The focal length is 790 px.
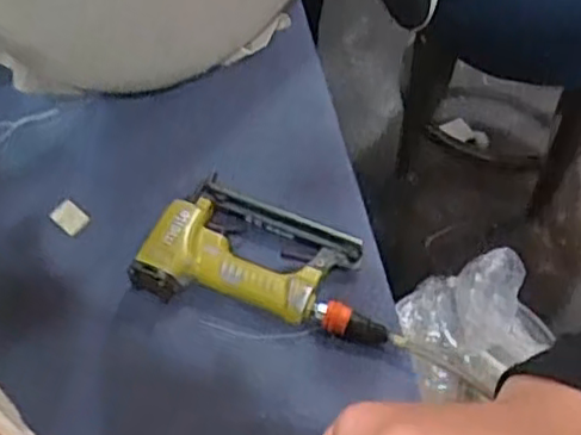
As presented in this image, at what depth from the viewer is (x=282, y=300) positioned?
74.9cm

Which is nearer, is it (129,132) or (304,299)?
(304,299)

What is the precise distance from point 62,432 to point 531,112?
1.433 m

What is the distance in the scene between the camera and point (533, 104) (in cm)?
180.0

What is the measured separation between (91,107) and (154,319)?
0.899ft

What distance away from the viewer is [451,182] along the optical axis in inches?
63.26

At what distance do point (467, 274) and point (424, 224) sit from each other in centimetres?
56.3

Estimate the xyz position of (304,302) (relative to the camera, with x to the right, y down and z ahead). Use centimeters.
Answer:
(1.4, 7.9, 74.4)

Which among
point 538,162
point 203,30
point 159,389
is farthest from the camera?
point 538,162

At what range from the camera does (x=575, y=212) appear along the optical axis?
167.3 cm

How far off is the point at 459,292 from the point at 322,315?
45.0 cm

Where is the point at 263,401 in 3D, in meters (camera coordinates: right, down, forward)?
(-0.025, 0.166, 0.727)

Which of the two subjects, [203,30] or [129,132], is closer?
[129,132]

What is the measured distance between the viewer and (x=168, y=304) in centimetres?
75.8

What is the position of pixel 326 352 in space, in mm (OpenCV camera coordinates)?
(34, 125, 741)

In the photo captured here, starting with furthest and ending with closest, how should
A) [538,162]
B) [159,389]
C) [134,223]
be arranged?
1. [538,162]
2. [134,223]
3. [159,389]

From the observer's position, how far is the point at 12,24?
0.663 metres

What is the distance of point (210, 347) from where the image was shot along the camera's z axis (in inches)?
29.44

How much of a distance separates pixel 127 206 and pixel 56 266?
0.295ft

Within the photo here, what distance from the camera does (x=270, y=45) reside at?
92.1 centimetres

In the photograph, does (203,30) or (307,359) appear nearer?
(307,359)

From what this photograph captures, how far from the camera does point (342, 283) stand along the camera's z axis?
2.531 ft

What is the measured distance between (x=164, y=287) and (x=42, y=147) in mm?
237
